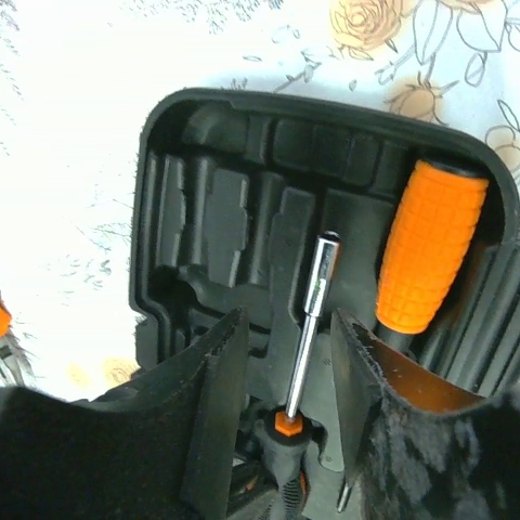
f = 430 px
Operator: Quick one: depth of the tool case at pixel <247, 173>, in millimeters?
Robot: 161 mm
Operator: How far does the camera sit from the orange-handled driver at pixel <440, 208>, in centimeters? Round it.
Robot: 13 cm
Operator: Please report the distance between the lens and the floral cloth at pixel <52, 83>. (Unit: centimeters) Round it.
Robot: 21 cm
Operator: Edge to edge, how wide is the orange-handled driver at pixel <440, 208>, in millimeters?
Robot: 25 mm
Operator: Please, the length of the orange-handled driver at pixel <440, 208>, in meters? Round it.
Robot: 0.06 m
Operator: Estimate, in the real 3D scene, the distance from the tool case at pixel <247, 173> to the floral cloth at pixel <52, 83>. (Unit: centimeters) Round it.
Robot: 13 cm
